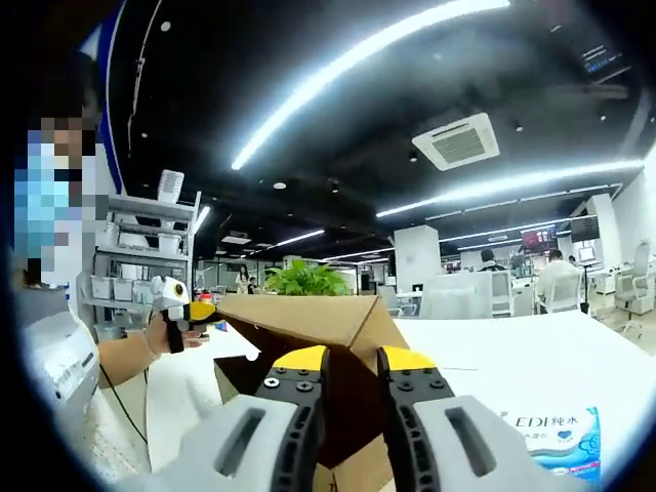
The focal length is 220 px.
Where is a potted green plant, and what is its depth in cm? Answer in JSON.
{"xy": [303, 279], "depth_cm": 86.1}
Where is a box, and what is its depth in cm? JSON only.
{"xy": [354, 325], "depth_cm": 11.7}
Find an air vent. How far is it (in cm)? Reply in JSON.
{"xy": [463, 142], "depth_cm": 202.5}
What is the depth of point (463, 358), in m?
0.447
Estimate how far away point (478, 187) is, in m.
3.239
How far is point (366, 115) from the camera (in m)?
2.008
